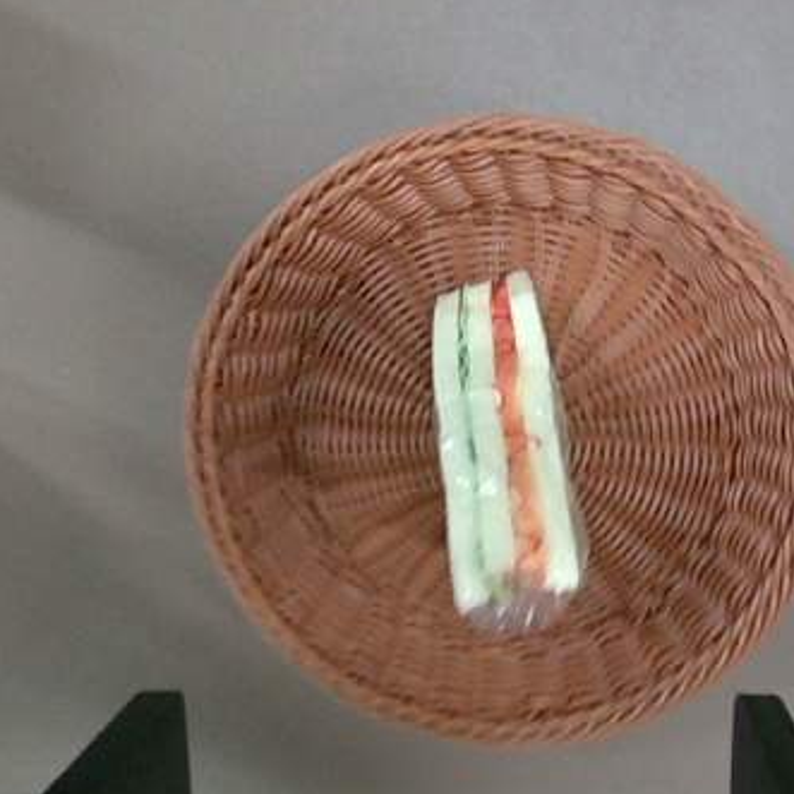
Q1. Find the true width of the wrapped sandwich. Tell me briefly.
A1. Roughly 4.9 centimeters.

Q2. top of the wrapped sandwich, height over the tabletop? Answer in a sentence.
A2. It reaches 12.7 centimeters.

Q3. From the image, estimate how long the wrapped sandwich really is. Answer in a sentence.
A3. It measures roughly 15.3 centimeters.

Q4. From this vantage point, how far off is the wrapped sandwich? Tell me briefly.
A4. 35.9 centimeters or so.

